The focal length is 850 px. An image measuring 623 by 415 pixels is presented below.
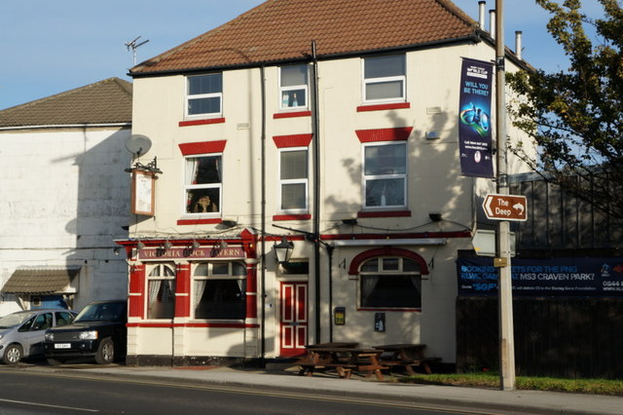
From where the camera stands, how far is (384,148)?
22.1 m

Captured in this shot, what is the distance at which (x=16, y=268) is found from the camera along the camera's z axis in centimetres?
3072

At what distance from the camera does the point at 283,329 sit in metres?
22.9

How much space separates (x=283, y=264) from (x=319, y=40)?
626 centimetres

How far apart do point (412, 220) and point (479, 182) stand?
1949 millimetres

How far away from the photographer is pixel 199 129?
945 inches

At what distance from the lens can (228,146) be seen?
23.7 meters

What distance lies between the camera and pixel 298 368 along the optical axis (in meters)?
21.9

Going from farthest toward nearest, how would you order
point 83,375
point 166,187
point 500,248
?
point 166,187 > point 83,375 > point 500,248

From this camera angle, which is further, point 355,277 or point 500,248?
point 355,277

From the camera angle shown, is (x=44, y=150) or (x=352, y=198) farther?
(x=44, y=150)

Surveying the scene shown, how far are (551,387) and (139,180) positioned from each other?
12.6 metres

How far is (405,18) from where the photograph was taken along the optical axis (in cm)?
2281

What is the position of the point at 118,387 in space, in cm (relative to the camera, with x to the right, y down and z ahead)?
(-399, 371, 1748)

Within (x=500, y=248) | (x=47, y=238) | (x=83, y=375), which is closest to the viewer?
(x=500, y=248)

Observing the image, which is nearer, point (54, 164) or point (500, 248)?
point (500, 248)

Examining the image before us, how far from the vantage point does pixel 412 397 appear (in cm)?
1520

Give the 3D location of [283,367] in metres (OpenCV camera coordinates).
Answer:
(-0.73, 4.20, 22.20)

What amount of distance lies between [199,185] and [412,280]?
671cm

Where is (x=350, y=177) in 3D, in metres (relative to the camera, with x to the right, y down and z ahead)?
(1.04, -0.78, 22.30)

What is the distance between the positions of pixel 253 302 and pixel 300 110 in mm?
5365

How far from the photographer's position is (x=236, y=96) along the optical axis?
2375cm

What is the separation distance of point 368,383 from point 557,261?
4.87 meters
